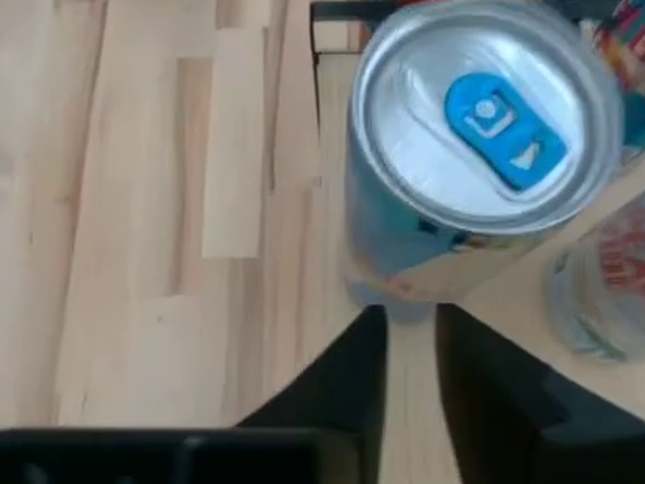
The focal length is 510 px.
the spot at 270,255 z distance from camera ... 38.0 cm
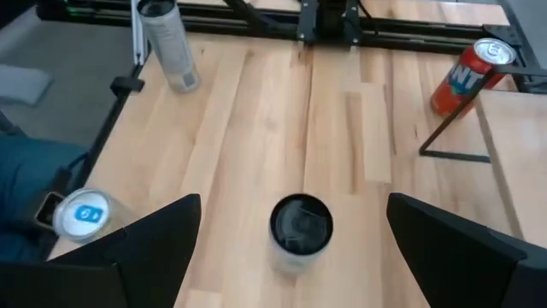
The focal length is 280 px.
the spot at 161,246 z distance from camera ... 7.5 cm
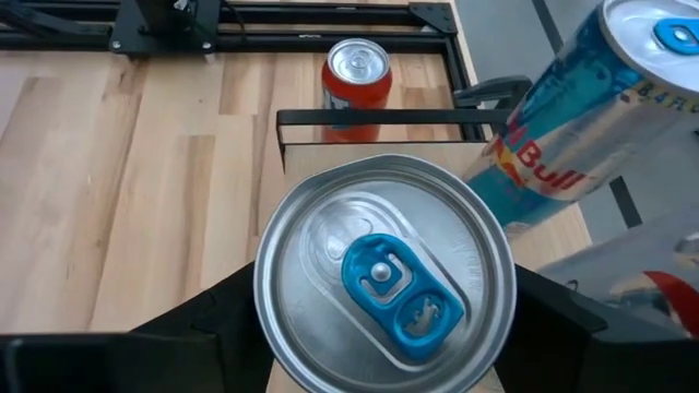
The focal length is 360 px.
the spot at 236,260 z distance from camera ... 35.2 cm
